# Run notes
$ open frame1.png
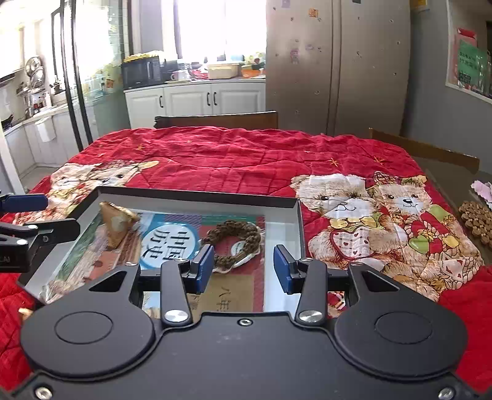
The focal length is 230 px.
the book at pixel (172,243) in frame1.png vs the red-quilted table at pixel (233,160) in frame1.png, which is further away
The red-quilted table
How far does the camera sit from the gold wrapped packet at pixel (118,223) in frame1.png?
263 millimetres
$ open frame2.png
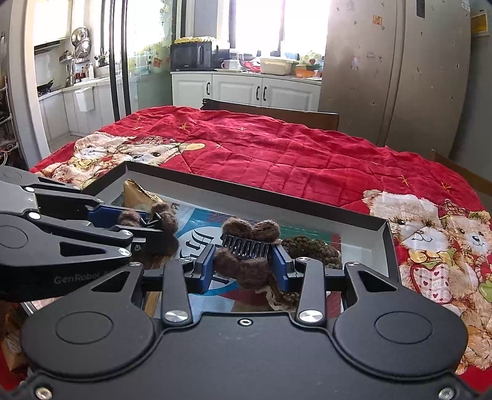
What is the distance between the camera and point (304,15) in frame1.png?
984 millimetres
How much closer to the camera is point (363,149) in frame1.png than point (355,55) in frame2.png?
472 millimetres
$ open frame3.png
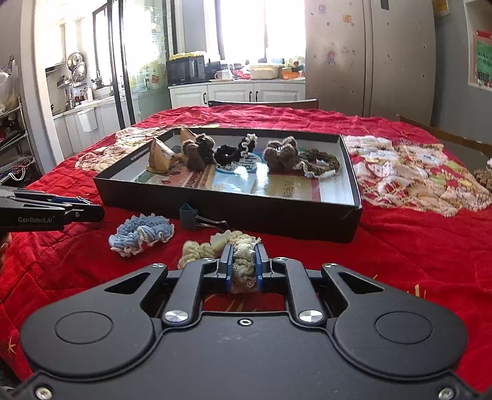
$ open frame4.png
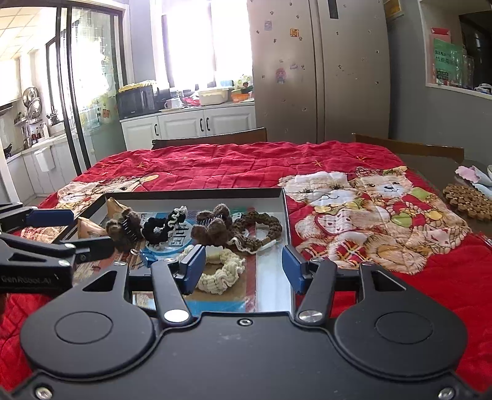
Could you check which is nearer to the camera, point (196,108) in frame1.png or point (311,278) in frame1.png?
Point (311,278) in frame1.png
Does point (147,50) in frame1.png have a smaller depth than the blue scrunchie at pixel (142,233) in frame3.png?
No
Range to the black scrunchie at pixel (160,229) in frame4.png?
298 millimetres
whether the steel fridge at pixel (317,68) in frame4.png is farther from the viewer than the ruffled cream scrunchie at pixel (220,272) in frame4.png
Yes
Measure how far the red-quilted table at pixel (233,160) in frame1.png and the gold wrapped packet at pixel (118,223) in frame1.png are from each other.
271 millimetres
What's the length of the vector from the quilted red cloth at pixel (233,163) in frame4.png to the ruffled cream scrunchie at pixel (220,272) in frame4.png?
367 millimetres
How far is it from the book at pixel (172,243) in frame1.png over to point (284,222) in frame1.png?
144 millimetres
